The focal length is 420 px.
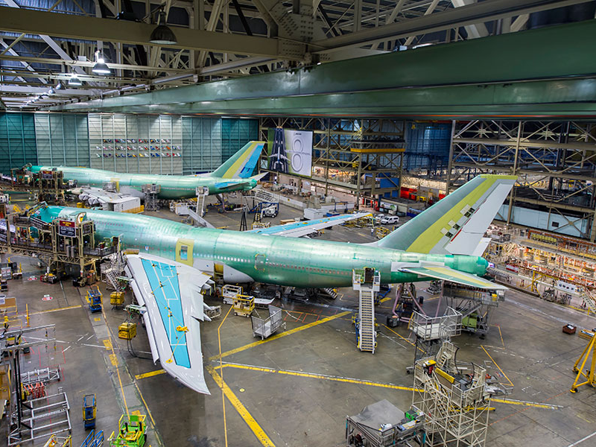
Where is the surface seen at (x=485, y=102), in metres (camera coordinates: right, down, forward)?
(5.49, -3.56, 12.68)

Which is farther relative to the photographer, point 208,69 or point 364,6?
point 364,6

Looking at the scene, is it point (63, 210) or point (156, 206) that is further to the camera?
point (156, 206)

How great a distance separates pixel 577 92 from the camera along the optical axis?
1081 cm

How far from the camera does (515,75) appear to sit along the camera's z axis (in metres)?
8.23

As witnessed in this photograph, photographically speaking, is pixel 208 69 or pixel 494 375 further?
pixel 494 375

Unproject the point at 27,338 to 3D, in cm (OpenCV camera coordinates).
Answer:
(-1634, 697, 2462)

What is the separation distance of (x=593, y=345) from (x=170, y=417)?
2212 centimetres

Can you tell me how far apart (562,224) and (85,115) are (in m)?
73.9

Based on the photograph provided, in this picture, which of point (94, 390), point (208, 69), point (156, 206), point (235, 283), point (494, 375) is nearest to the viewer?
point (208, 69)

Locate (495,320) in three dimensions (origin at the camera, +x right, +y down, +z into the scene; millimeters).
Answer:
(14200, 7035, 31190)

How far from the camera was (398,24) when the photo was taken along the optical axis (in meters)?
8.99

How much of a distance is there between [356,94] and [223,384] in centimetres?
1534

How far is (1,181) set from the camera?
56902mm

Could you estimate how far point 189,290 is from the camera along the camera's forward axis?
84.8 feet

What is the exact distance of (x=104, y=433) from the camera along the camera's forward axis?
17.3 m

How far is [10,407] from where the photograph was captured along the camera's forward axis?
18042 mm

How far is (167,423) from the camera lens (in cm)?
1819

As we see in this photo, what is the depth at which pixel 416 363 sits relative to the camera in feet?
68.3

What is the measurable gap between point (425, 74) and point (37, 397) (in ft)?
69.6

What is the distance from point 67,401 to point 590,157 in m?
45.2

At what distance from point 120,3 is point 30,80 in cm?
2629

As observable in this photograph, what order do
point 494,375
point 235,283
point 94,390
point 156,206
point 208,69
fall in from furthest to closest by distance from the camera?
point 156,206
point 235,283
point 494,375
point 94,390
point 208,69
